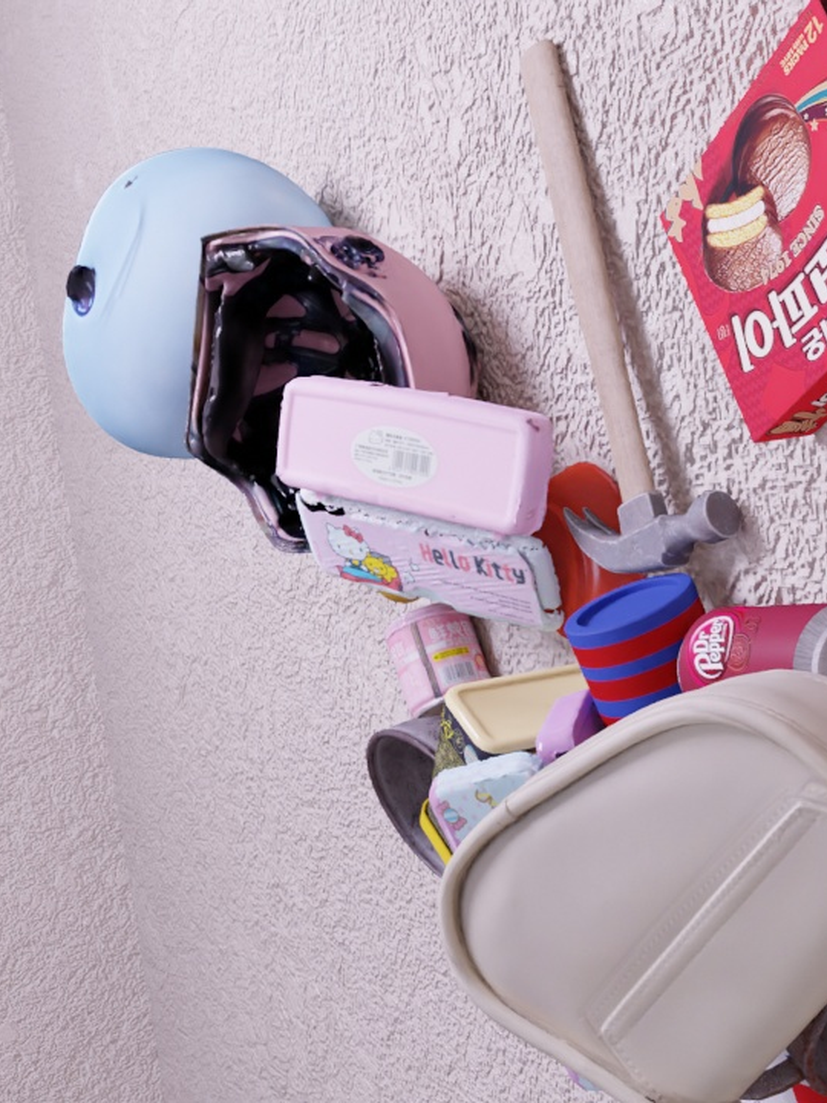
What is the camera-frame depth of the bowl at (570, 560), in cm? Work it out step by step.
Edges: (564, 467), (607, 593)
Physical size across the view ≈ 8.4 cm
Size in pixels = √((607 − 564)² + (593 − 467)²) = 133 px
Focal length ≈ 1410 px
Depth = focal length × physical size ÷ size in pixels = 1410 × 8.4 ÷ 133 = 89.1 cm
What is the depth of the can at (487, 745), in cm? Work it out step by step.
Edges: (577, 666), (418, 826)
Physical size across the view ≈ 14.0 cm
Size in pixels = √((577 − 418)² + (826 − 666)²) = 226 px
Depth = focal length × physical size ÷ size in pixels = 1410 × 14.0 ÷ 226 = 87.3 cm
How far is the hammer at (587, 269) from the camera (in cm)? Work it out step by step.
Edges: (522, 50), (718, 542)
Physical size across the view ≈ 30.8 cm
Size in pixels = √((718 − 522)² + (542 − 50)²) = 530 px
Depth = focal length × physical size ÷ size in pixels = 1410 × 30.8 ÷ 530 = 81.9 cm
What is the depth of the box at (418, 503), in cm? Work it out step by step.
Edges: (275, 465), (543, 523)
Physical size across the view ≈ 17.2 cm
Size in pixels = √((543 − 275)² + (523 − 465)²) = 274 px
Depth = focal length × physical size ÷ size in pixels = 1410 × 17.2 ÷ 274 = 88.5 cm
